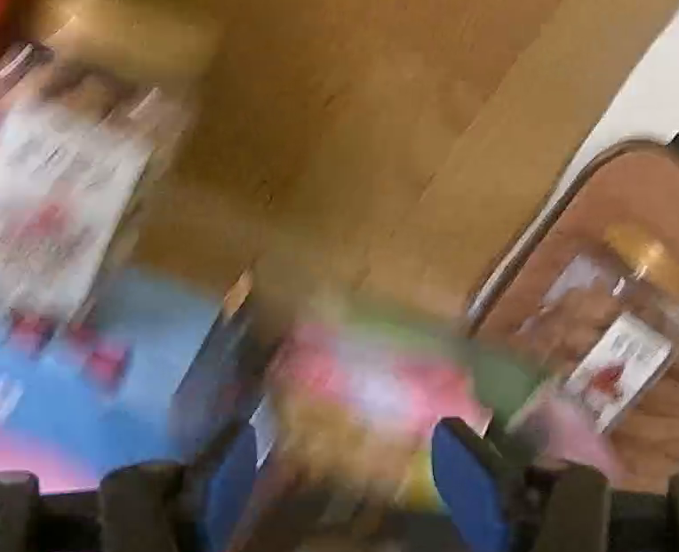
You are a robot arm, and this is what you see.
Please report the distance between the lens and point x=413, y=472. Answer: Around 21.7 cm.
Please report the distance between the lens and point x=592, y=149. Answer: Around 46.7 cm.
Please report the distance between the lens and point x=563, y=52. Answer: Around 41.6 cm.
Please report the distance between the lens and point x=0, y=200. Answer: Around 25.2 cm.
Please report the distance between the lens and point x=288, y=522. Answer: Around 20.0 cm.
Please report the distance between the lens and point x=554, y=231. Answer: Around 48.7 cm.
